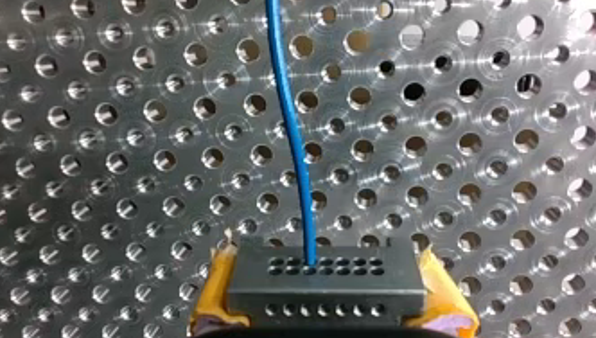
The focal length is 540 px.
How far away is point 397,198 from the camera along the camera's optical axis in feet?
0.696

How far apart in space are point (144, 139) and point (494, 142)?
136mm

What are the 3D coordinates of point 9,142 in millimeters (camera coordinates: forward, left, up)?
(228, 118, 10)

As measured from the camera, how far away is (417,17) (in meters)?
0.192

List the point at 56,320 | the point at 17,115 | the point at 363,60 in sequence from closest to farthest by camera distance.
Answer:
the point at 363,60
the point at 17,115
the point at 56,320

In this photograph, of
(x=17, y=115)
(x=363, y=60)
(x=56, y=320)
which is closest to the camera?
(x=363, y=60)

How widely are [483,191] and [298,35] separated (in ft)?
0.301

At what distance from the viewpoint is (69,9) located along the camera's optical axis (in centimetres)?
20.9

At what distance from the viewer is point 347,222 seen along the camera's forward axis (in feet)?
0.726

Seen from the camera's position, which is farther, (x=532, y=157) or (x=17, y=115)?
(x=17, y=115)

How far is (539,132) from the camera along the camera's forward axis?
0.647ft

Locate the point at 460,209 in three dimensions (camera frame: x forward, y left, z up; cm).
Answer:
(20.9, -6.4, -1.6)

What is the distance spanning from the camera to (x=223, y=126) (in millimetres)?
214

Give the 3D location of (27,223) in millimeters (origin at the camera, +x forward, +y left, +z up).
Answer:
(239, 117, -24)

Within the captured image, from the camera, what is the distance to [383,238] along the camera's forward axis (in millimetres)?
218

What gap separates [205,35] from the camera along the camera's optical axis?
204mm

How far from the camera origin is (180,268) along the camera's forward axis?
0.235 metres

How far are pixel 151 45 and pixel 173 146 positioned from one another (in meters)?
0.039

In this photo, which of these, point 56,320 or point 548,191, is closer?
point 548,191

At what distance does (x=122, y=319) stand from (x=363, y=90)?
0.489 feet

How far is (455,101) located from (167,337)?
0.532 feet
